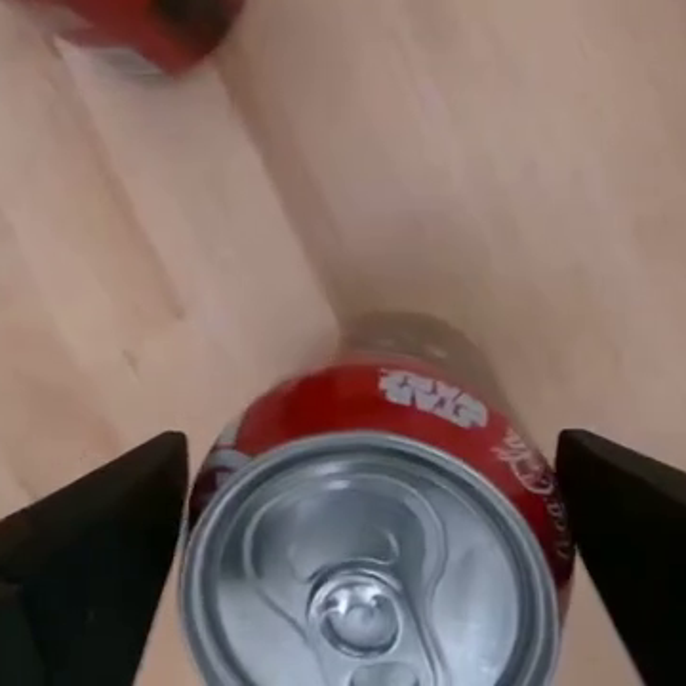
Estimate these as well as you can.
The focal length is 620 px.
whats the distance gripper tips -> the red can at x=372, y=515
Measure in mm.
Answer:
about 27 millimetres
